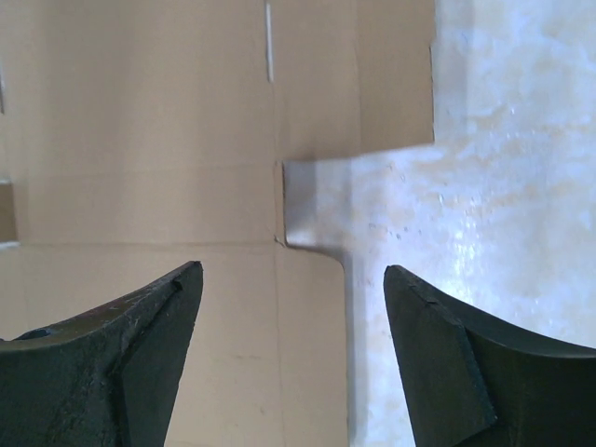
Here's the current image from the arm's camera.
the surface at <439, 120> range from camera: 252 millimetres
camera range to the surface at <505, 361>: 65 millimetres
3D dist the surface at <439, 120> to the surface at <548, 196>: 89 millimetres
